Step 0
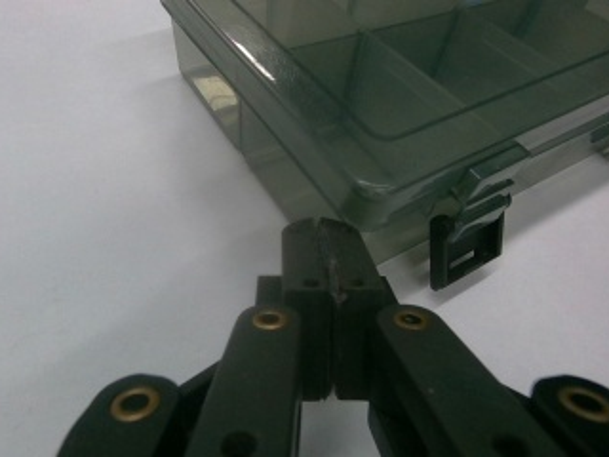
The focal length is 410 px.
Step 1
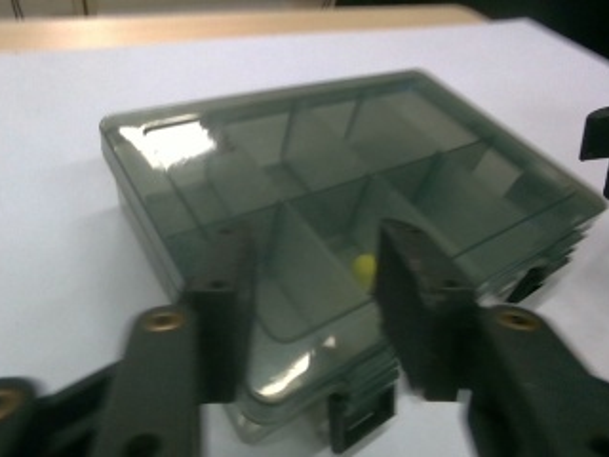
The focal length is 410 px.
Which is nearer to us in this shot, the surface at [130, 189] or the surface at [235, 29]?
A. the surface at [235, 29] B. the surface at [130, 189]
B.
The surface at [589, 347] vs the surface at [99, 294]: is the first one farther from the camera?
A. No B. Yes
B.
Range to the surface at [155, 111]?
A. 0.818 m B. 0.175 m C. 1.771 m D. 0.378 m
B.
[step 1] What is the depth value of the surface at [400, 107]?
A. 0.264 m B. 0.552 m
A.
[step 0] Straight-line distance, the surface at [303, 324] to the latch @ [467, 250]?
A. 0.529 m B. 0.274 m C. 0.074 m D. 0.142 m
C.
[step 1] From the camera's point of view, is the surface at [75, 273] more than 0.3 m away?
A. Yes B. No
B.
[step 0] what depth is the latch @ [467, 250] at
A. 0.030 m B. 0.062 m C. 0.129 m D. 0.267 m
C.
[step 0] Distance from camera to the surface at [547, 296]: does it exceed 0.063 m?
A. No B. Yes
B.
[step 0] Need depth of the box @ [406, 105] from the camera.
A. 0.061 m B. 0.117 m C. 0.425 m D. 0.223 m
B.
